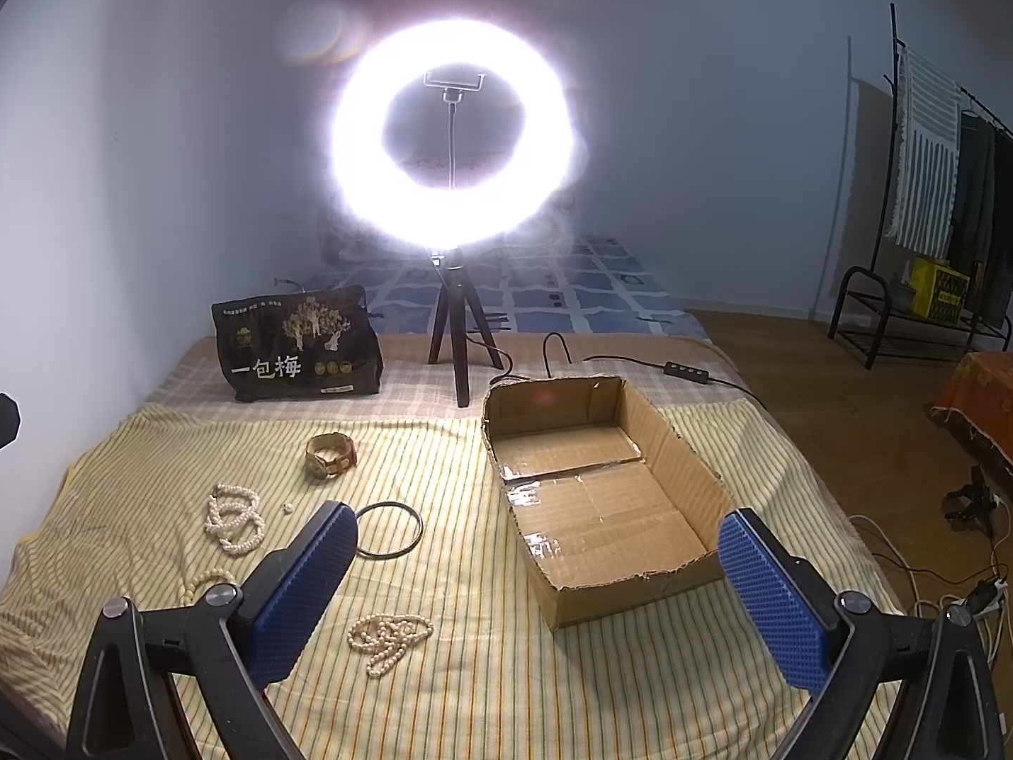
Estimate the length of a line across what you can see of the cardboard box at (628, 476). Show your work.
Real size: about 18.1 cm
Endpoints: (511, 514), (696, 455)
Size in pixels = sqrt((696 - 511)^2 + (514 - 455)^2) = 194 px
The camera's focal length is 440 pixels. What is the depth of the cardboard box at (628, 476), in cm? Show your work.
Depth = focal length * real size / size in pixels = 440 * 18.1 / 194 = 41.1 cm
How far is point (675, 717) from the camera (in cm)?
21.9
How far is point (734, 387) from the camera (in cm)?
61.8
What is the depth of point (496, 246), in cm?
128.0
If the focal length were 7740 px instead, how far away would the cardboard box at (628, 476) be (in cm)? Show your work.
Depth = focal length * real size / size in pixels = 7740 * 18.1 / 194 = 722.1 cm
